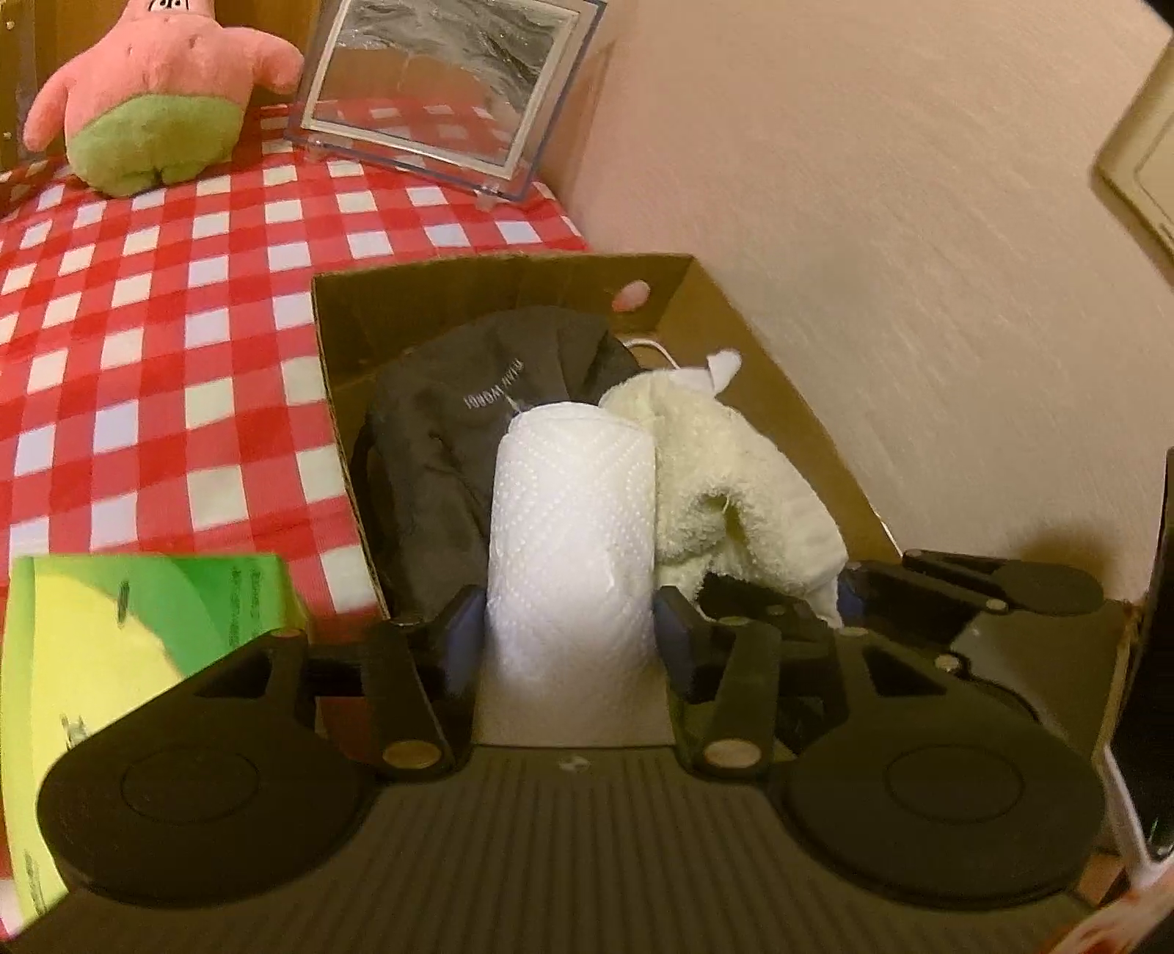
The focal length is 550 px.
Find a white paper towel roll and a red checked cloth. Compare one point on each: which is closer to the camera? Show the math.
White paper towel roll: at (572, 674), depth ~ 12.5 cm
Red checked cloth: at (165, 415), depth ~ 21.6 cm
Compare the depths: 12.5 < 21.6
Closer to the camera: white paper towel roll
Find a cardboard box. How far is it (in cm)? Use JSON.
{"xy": [376, 312], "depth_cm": 23.6}
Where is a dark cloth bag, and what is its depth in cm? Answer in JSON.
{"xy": [442, 409], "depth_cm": 20.3}
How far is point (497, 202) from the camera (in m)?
0.386
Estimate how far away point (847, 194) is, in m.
0.214
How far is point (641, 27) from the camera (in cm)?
29.8
